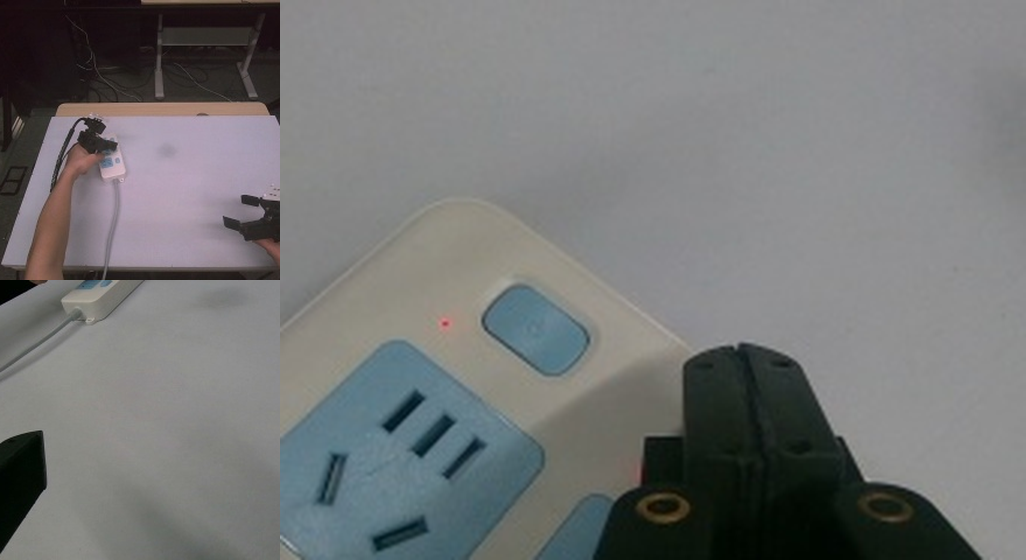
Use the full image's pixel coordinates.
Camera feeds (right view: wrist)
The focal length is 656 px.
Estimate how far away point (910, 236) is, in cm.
17.5
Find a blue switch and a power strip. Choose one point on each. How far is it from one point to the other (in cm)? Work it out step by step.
Blue switch: at (537, 326), depth ≈ 11.4 cm
Power strip: at (401, 464), depth ≈ 10.1 cm
Offset in the image plane ≈ 2.9 cm
Depth offset = 11.4 - 10.1 = 1.3 cm
Total distance = √(offset in the image plane² + depth offset²) = √(2.9² + 1.3²) = 3.2 cm
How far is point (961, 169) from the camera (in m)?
0.188
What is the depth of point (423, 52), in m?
0.168
